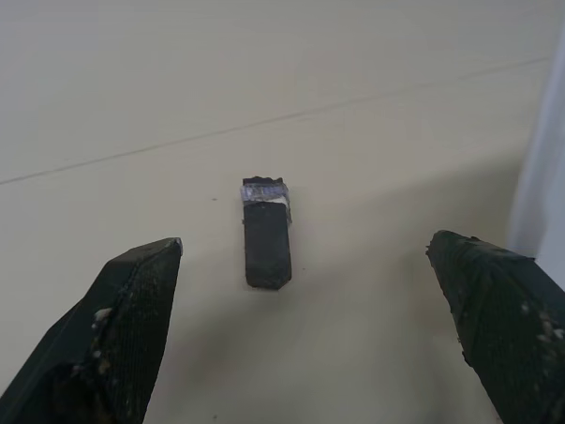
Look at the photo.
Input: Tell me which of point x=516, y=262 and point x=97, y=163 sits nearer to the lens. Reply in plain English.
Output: Between point x=516, y=262 and point x=97, y=163, the one closer to the camera is point x=516, y=262.
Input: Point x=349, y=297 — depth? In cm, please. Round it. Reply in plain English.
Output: Point x=349, y=297 has a depth from the camera of 12 cm.
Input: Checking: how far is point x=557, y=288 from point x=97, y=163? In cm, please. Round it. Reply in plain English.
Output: The 3D distance between point x=557, y=288 and point x=97, y=163 comes to 17 cm.
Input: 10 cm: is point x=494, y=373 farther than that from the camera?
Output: Nope
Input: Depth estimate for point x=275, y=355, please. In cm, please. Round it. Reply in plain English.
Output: From where the picture was taken, point x=275, y=355 is about 11 cm away.
